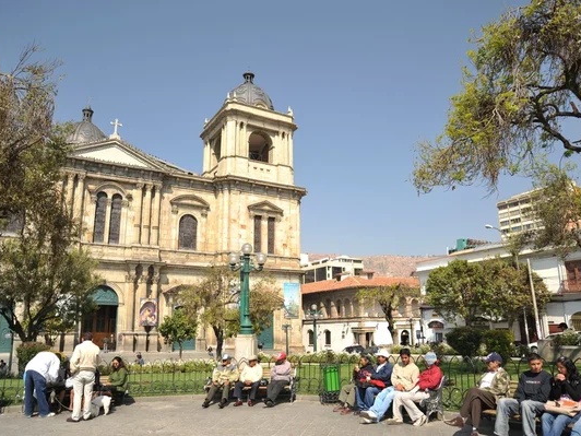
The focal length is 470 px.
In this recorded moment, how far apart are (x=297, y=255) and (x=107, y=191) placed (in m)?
14.8

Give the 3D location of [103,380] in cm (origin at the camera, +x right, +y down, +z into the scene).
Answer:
(-415, 360, 1039)

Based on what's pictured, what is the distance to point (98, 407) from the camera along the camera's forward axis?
9.20m

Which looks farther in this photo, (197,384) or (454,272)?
(454,272)

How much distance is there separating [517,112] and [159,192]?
27611 mm

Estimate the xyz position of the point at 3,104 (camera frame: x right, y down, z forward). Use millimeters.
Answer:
(-5790, -2294, 9440)

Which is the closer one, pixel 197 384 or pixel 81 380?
pixel 81 380

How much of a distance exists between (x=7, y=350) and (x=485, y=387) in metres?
28.9

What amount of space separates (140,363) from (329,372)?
482 inches

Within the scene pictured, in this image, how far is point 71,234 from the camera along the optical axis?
1416 cm

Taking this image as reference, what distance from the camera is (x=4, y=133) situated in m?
9.72

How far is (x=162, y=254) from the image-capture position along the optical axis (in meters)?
32.9

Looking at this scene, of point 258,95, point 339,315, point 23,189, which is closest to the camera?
point 23,189

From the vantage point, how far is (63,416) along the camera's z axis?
8952mm

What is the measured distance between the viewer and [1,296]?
17535mm

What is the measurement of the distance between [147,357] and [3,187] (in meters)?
18.7

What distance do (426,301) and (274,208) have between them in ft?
45.6

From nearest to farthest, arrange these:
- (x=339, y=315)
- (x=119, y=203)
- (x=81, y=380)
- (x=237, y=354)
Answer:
(x=81, y=380), (x=237, y=354), (x=119, y=203), (x=339, y=315)

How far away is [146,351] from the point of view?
29975 millimetres

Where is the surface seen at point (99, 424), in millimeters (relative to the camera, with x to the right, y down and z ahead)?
(-3409, 3691, 8391)

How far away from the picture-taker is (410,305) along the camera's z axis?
48.4 meters

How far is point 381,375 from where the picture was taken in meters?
8.91
